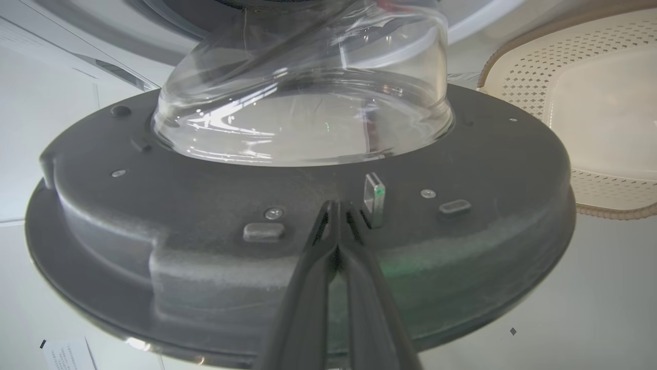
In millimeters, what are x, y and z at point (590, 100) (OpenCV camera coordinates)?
(368, -142, 328)

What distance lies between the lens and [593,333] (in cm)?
34.3

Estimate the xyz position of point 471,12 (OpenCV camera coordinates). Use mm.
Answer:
(152, -199, 253)

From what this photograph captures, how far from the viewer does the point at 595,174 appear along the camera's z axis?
0.334 meters

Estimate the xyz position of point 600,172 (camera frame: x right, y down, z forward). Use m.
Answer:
(0.379, -0.042, 0.327)

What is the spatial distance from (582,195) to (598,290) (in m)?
0.139

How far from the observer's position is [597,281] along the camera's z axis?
340 mm

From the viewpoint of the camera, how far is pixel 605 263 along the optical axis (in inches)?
13.04

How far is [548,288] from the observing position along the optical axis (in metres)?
0.417

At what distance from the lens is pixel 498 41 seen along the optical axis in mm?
292

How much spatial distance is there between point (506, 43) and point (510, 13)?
0.062 metres

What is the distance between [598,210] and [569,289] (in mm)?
144

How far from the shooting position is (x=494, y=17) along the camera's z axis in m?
0.253

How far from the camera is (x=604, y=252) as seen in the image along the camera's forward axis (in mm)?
333

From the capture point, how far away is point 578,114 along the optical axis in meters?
0.350

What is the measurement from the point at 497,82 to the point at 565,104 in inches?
4.46
